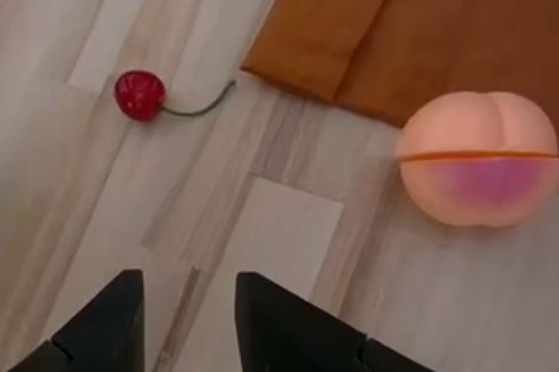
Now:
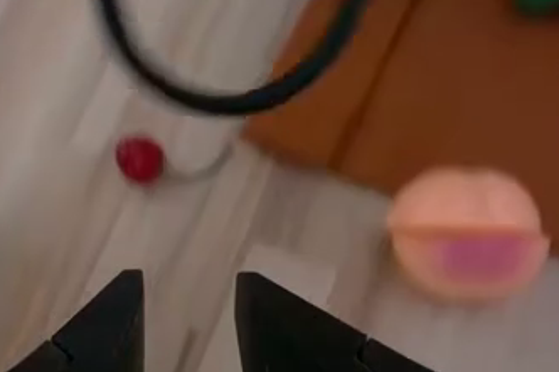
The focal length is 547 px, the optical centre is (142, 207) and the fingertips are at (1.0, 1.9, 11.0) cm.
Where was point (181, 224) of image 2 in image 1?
[181, 161]
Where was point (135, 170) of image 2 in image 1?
[134, 110]
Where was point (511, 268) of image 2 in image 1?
[523, 193]
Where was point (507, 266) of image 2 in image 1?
[520, 192]
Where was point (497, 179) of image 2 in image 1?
[513, 101]
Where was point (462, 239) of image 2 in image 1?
[473, 165]
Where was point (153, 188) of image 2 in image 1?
[153, 125]
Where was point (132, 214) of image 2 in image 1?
[132, 152]
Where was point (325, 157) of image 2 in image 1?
[331, 91]
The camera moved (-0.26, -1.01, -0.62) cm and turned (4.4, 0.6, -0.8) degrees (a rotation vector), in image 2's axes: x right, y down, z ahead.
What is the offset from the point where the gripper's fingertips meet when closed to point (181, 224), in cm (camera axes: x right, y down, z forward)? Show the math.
Same point in image 1: (181, 161)
Lens distortion: small
Without the rotation = (181, 161) rotated by (-4.4, -0.6, 0.8) degrees = (175, 204)
Shift in y = 204 - 224 = -20 px
Pixels from centre = 204 - 207 = -3 px
Depth = (focal length · move down - pixels from centre · move ahead) / shift = (547 · (-1.01) - (-3) · (-0.62)) / (-20) = (-552.47 - 1.86) / (-20) = -554.33 / (-20) = 27.7 cm
Right of the camera = (x - centre x) · depth / focal length = (181 - 142) · 27.7 / 547 = 2.0 cm
Down from the camera = (y - centre y) · depth / focal length = (224 - 207) · 27.7 / 547 = 0.9 cm
Offset = (right, down, depth) - fingertips = (2.0, 0.9, 27.7) - (1.0, 1.9, 11.0) = (1.0, -1.0, 16.7) cm
Would closing now pinch that exact spot? no
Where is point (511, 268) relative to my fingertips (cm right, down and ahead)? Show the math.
Same point in image 1: (523, 193)
Lens distortion: small
Without the rotation = (523, 193) rotated by (-4.4, -0.6, 0.8) degrees = (515, 240)
Shift in y = 240 - 268 = -28 px
Pixels from centre = 240 - 207 = 33 px
Depth = (focal length · move down - pixels from centre · move ahead) / shift = (547 · (-1.01) - 33 · (-0.62)) / (-28) = (-552.47 - (-20.46)) / (-28) = -532.01 / (-28) = 19.0 cm
Right of the camera ≈ 13.0 cm
Down from the camera ≈ 2.1 cm
Offset = (right, down, depth) - fingertips = (13.0, 2.1, 19.0) - (1.0, 1.9, 11.0) = (12.0, 0.2, 8.0) cm
Would closing now pinch that exact spot? no
